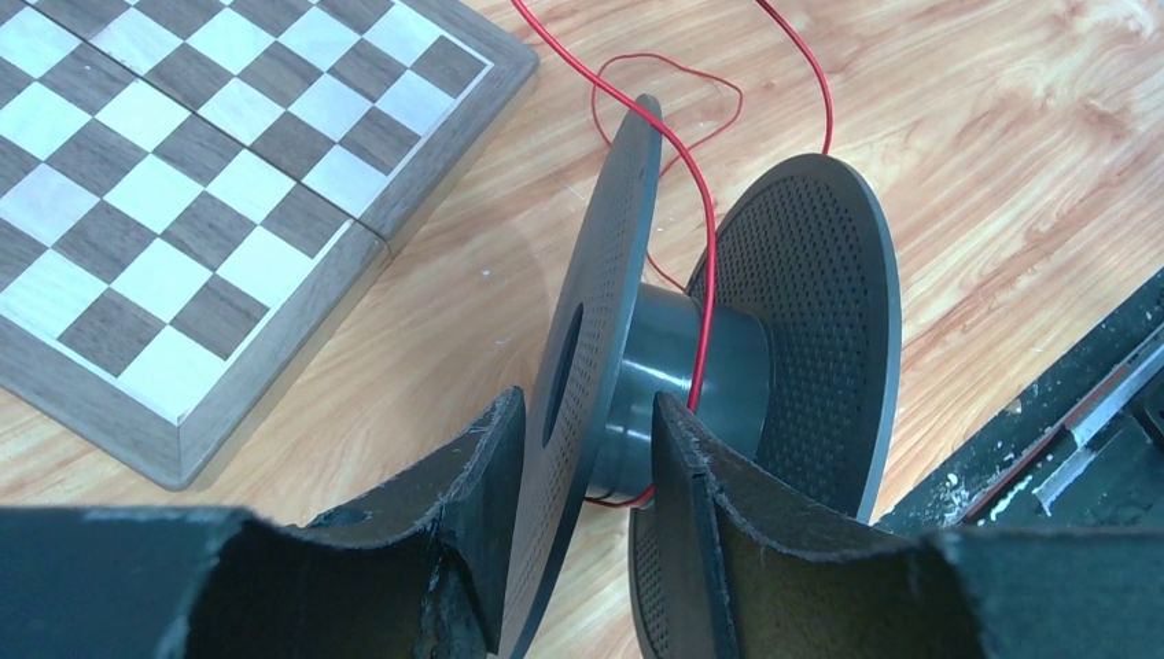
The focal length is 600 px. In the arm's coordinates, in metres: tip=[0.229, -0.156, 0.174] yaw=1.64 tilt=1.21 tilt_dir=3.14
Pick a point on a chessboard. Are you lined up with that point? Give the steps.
Chessboard: at (245, 137)
Where the gripper would land if lowered vertically: (587, 404)
Error right in the image ~ -0.150 m
Error up in the image ~ 0.152 m
Image right, in the arm's axes = (cos(yaw), sin(yaw)) = (cos(1.64), sin(1.64)) = (-0.069, 0.998)
Image up, in the arm's axes = (-sin(yaw), cos(yaw)) = (-0.998, -0.069)
Move = error right * image right + error up * image up = -0.150 * (-0.069, 0.998) + 0.152 * (-0.998, -0.069) = (-0.141, -0.160) m
Goal = tip + move = (0.229, -0.156) + (-0.141, -0.160) = (0.088, -0.316) m
Distance to move = sqrt((-0.141)**2 + (-0.160)**2) = 0.213 m
Lined up (within 0.02 m)? 0.213 >= 0.02, so no
